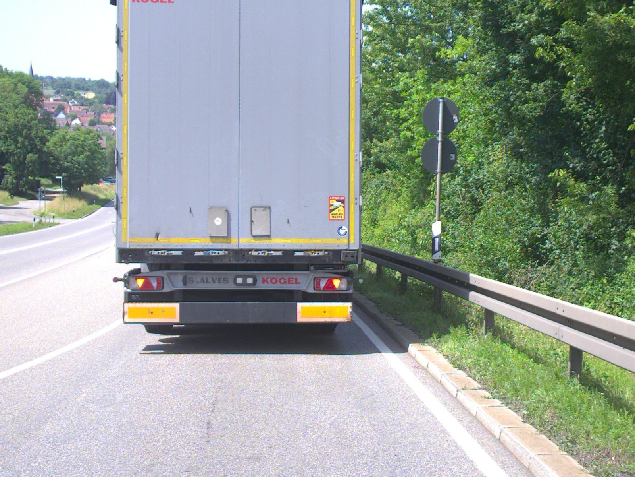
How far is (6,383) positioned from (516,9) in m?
12.1

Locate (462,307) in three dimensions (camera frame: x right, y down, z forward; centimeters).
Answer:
(196, 93, 1838)

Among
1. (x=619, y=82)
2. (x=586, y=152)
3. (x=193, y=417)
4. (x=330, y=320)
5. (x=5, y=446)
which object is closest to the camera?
(x=5, y=446)

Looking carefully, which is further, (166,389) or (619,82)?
(619,82)

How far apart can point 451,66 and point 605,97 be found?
1632cm

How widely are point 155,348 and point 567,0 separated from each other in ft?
24.7

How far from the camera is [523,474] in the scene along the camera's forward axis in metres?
7.90

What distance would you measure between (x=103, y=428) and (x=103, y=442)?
528 mm

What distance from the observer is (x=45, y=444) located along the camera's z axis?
8.89m

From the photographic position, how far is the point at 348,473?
7.98m

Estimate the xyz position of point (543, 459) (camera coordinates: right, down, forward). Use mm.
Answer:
(1320, 1281, 7965)

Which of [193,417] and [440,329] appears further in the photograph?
[440,329]

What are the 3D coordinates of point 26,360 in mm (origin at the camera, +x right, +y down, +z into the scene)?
(-2935, 1217, 13677)

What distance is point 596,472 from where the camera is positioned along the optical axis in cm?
746

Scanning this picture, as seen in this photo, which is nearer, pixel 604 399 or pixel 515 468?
pixel 515 468

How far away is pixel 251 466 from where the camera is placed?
819cm

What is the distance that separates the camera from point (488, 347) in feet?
42.8

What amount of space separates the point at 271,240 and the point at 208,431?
4.67 m

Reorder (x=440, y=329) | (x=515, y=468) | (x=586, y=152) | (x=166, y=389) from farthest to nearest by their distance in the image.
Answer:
(x=586, y=152) > (x=440, y=329) > (x=166, y=389) > (x=515, y=468)

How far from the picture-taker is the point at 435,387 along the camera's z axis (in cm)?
1182

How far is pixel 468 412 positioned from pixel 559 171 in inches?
494

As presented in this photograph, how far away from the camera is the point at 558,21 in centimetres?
2122

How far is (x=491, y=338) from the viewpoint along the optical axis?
14.6 m
